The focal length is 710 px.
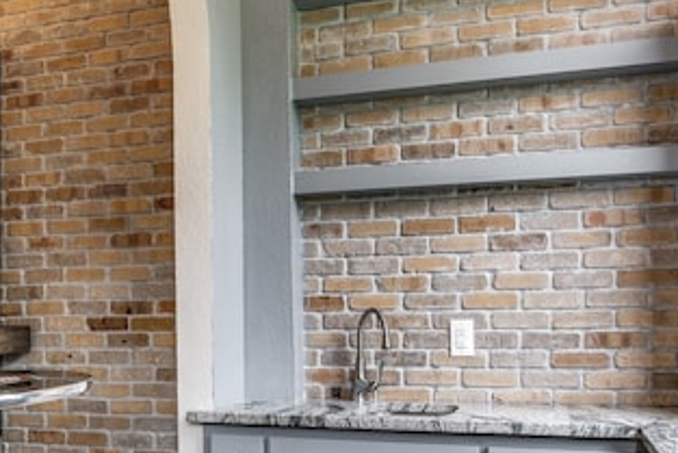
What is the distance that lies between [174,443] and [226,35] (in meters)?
1.58

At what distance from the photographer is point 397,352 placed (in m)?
2.62

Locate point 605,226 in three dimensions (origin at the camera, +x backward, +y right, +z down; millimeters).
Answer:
(-2416, 929, 3)

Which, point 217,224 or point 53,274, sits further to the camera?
point 53,274

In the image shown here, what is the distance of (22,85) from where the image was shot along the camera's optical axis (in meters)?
3.28

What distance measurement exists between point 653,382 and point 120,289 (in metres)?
2.09

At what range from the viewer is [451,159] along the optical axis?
101 inches

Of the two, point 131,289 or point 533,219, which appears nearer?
point 533,219

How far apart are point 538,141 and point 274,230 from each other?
1024mm

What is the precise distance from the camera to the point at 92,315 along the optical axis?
9.84ft

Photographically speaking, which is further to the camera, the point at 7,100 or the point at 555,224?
the point at 7,100

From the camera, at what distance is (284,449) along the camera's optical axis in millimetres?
2244

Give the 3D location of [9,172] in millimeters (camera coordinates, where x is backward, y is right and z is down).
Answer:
(-3268, -1432, -220)

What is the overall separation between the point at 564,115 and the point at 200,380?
157cm

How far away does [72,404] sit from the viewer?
2968mm

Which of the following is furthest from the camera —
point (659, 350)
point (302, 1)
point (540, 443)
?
point (302, 1)

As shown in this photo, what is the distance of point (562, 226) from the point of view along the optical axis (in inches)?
97.1

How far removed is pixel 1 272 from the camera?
3.22 meters

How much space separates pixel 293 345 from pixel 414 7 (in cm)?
135

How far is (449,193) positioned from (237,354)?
0.98 m

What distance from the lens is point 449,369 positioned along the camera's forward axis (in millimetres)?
2549

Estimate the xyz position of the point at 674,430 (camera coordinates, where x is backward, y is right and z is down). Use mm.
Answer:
(-1824, 922, 556)

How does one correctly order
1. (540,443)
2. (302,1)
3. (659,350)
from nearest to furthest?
(540,443) < (659,350) < (302,1)
